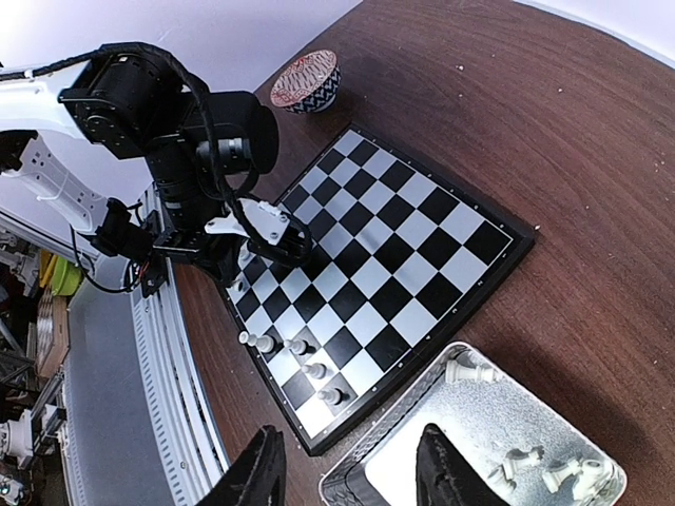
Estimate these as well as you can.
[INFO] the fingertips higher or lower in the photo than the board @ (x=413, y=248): lower
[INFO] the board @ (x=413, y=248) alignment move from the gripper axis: 0.063 m right / 0.043 m down
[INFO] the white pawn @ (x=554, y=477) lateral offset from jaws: 0.151 m right
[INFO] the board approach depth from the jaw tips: 0.240 m
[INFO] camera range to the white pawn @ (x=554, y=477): 0.192 m
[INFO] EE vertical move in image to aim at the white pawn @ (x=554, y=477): down
